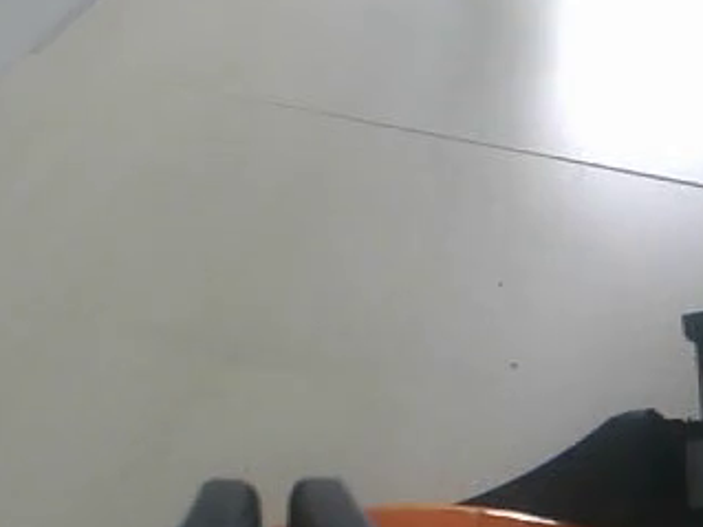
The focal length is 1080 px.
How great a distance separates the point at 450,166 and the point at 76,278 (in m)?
0.246

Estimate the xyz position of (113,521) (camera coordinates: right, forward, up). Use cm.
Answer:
(-10.3, 46.0, -11.1)

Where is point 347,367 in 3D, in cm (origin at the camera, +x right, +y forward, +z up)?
(-0.2, 54.3, -5.2)

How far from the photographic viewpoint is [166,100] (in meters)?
0.742

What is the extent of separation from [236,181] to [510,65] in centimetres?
24.4

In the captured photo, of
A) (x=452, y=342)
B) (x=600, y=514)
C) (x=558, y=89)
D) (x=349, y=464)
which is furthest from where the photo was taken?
(x=558, y=89)

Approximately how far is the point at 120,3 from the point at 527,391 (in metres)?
0.492

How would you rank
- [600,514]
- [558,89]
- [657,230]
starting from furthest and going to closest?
[558,89] → [657,230] → [600,514]

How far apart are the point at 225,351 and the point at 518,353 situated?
15.0 centimetres

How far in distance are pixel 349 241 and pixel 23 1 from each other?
302 mm

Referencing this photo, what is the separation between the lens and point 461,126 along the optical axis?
72.7cm

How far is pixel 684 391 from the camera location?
0.545 meters

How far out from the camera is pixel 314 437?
50.5 centimetres

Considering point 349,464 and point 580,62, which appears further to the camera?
point 580,62

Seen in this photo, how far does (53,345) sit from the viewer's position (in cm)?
54.7

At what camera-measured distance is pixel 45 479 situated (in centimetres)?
47.7

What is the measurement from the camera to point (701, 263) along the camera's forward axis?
0.625 meters

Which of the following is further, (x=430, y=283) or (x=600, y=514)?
(x=430, y=283)

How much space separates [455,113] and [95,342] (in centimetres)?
31.0

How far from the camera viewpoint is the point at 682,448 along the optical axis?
0.745 feet

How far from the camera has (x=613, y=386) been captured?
543mm

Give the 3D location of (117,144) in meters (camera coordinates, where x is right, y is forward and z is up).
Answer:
(-0.151, 0.696, 0.077)

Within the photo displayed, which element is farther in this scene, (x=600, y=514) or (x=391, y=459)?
(x=391, y=459)
